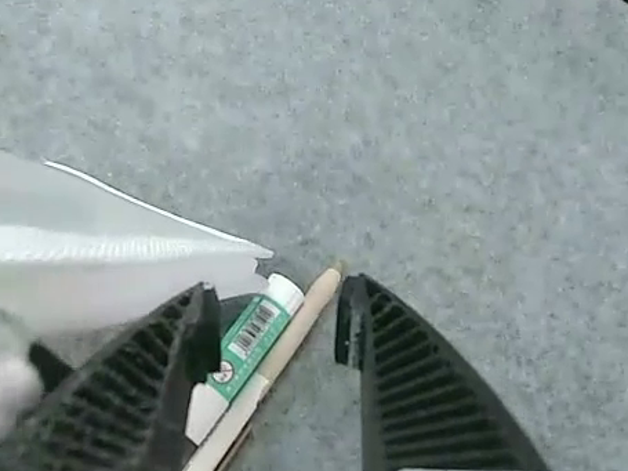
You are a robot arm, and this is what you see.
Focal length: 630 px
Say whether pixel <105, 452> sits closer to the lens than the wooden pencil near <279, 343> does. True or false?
true
